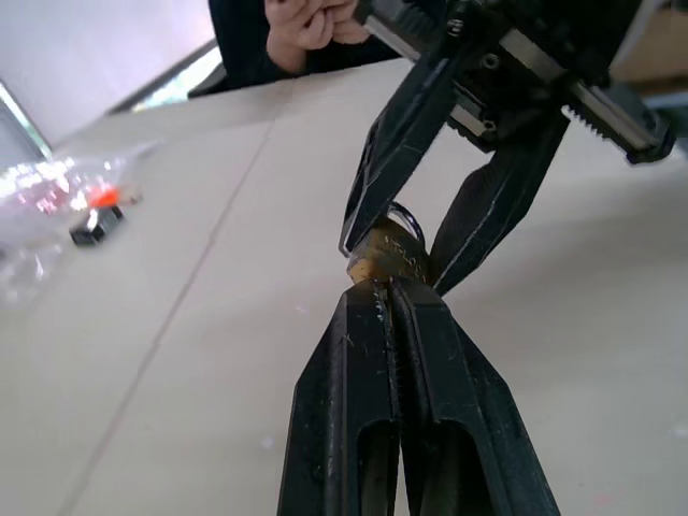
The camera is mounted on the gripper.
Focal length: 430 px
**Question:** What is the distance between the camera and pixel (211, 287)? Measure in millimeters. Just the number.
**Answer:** 307

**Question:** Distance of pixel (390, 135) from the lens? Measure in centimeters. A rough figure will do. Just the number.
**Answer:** 11

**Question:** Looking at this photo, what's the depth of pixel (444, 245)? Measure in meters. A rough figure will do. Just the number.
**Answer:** 0.12

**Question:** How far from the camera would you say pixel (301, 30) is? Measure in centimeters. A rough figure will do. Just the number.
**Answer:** 49

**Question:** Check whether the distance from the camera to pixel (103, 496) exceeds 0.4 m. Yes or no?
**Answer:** no

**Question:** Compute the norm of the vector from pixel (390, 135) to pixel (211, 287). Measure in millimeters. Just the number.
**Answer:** 229

